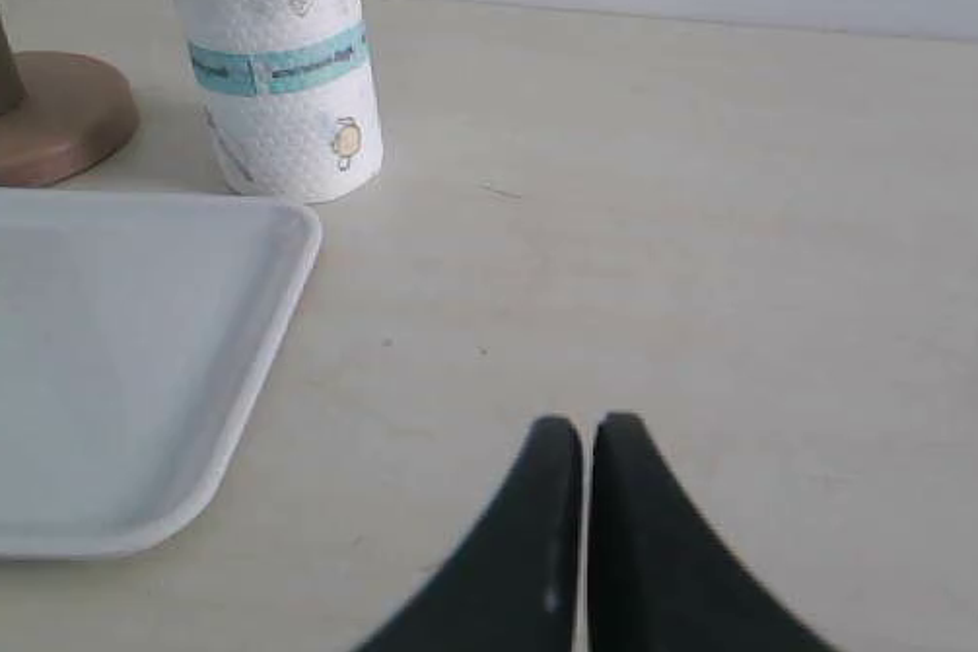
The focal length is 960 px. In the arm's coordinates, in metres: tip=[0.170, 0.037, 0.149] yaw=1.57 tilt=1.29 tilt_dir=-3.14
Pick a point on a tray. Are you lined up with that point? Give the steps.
Tray: pixel (113, 366)
Going straight down, the gripper lands: below the image
Error right in the image ≈ -0.184 m
Error up in the image ≈ 0.190 m
Image right, in the arm's axes = (cos(yaw), sin(yaw)) = (cos(1.57), sin(1.57)) = (0.001, 1.000)
Image up, in the arm's axes = (-sin(yaw), cos(yaw)) = (-1.000, 0.001)
Move = error right × image right + error up × image up = -0.184 × (0.001, 1.000) + 0.190 × (-1.000, 0.001) = (-0.190, -0.184) m
New position = tip + move = (0.170, 0.037) + (-0.190, -0.184) = (-0.020, -0.147) m
Length of the move = √((-0.190)² + (-0.184)²) = 0.264 m
Lined up (within 0.02 m)? 0.264 ≥ 0.02, so no
